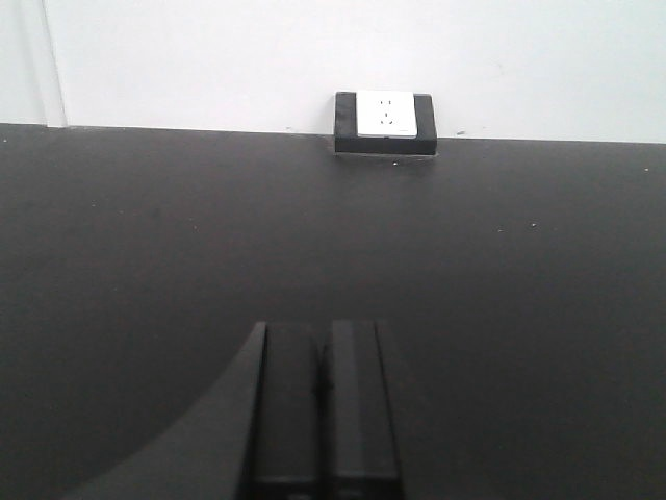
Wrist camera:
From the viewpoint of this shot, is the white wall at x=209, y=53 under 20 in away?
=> nope
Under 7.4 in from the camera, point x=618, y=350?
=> nope
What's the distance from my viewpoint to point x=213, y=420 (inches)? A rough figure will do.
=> 3 in, roughly.
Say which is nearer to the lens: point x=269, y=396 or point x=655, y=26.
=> Point x=269, y=396 is closer to the camera.
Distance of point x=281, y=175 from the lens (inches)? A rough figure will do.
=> Somewhere near 26 in.
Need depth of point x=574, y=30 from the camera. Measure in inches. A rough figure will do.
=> About 29 in from the camera.
